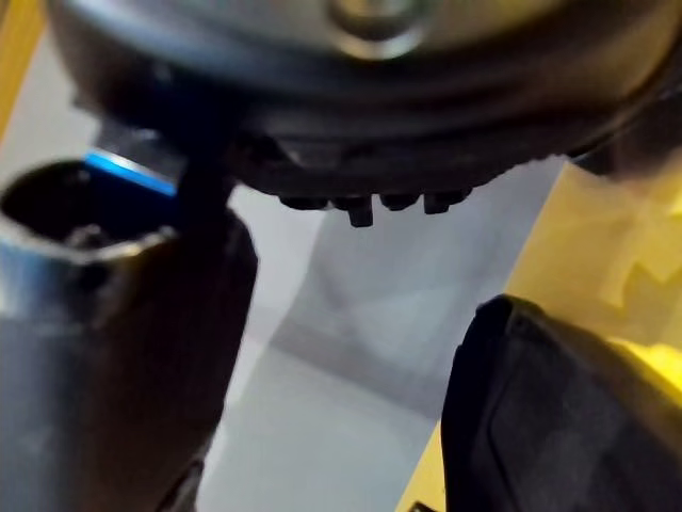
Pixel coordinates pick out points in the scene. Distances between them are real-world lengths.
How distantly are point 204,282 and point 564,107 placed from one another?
0.07 metres

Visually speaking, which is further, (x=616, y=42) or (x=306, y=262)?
(x=306, y=262)

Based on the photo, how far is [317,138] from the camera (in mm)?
56

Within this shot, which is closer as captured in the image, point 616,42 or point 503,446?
point 616,42

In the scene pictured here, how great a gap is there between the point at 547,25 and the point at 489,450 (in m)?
0.17

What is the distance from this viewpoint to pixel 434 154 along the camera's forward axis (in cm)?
6.2

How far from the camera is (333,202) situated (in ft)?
0.32

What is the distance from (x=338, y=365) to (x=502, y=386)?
0.57 m

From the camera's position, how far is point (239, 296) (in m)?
0.07

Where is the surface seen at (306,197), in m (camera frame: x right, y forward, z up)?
(-0.010, 0.079, 0.016)

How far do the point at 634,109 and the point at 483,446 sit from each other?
0.516ft

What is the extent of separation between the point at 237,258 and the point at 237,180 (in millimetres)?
16

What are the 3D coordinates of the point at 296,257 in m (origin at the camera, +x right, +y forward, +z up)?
(-0.109, 0.687, 0.008)

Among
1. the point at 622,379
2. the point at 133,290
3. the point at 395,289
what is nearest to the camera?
the point at 133,290

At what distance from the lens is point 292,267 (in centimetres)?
69.1

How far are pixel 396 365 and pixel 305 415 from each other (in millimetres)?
239

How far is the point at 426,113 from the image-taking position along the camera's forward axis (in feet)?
0.17

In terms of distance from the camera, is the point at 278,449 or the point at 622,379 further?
the point at 278,449

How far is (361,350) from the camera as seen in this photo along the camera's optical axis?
700 mm

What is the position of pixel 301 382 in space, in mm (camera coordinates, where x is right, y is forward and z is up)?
(-105, 722, -270)

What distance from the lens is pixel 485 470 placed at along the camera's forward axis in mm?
151

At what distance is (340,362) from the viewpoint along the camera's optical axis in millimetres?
708

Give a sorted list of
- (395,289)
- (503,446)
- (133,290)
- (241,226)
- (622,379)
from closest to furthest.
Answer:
(133,290) < (241,226) < (622,379) < (503,446) < (395,289)
